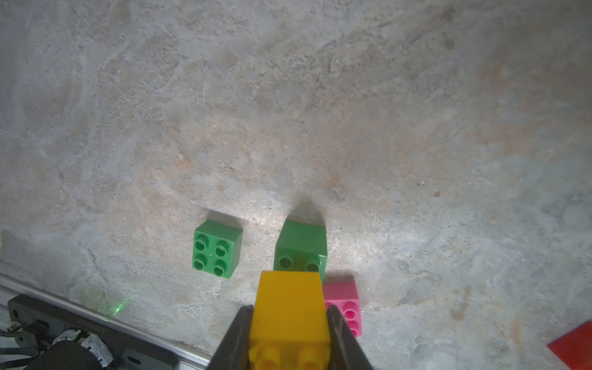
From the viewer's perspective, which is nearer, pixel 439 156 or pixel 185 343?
pixel 439 156

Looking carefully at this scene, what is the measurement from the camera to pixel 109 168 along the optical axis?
0.589 feet

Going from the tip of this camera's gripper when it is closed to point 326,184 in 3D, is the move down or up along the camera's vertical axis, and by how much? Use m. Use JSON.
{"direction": "up", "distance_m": 0.058}

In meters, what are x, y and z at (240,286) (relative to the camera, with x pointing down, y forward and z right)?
(0.078, 0.191, -0.043)

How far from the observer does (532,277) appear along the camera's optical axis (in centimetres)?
14.6

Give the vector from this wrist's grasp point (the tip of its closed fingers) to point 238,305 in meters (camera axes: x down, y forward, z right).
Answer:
(0.046, 0.102, -0.047)

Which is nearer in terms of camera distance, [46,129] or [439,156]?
[439,156]

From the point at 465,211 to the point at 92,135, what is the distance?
291mm

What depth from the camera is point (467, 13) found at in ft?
0.37

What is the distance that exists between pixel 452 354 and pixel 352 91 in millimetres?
214

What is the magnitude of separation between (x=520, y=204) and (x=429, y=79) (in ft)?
0.32

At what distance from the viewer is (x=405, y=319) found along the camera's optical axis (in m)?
0.17

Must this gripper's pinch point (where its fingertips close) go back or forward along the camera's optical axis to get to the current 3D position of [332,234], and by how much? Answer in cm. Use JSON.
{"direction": "forward", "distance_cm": 6.7}

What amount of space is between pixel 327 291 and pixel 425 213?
9.0 cm

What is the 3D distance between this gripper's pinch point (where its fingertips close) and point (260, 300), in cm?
1.9

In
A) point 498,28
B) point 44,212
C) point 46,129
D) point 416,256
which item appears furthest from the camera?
point 44,212

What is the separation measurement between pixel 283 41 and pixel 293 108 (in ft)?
0.12

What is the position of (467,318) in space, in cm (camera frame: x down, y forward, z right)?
(9.0, 16.2, 14.1)

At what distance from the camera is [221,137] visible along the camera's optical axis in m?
0.16

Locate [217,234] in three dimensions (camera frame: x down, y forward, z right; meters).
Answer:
(0.028, 0.160, -0.054)

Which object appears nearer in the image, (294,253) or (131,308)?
(294,253)

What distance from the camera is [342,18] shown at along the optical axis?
0.12 m

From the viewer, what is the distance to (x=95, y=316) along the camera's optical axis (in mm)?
232

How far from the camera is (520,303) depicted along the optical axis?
153 mm

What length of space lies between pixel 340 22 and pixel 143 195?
19.3 centimetres

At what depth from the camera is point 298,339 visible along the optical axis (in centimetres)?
7.1

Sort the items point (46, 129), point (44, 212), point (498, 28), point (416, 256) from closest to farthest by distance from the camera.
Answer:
point (498, 28), point (416, 256), point (46, 129), point (44, 212)
